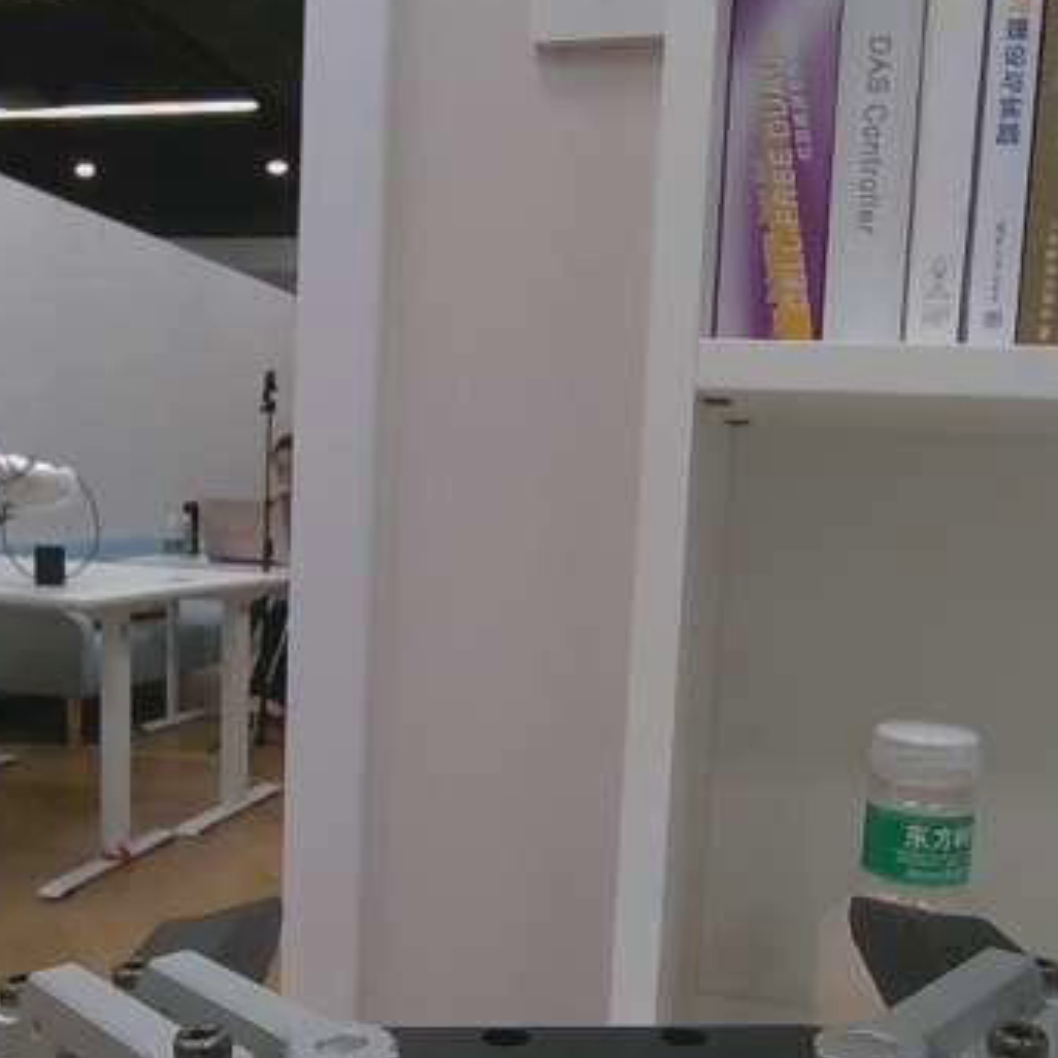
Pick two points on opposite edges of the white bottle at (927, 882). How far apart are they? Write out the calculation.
Physical span ≈ 4.3 cm
Opposite edges: (858, 863), (971, 894)
Span in the image = √((971 − 858)² + (894 − 863)²) = 117 px
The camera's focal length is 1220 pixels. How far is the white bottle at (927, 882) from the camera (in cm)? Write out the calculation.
Depth = focal length × physical span / span in the image = 1220 × 4.3 / 117 = 44.8 cm
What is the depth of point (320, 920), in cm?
77.0
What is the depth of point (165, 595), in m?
3.27
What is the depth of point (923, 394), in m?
0.43
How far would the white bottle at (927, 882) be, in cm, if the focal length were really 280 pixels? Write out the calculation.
Depth = focal length × physical span / span in the image = 280 × 4.3 / 117 = 10.3 cm
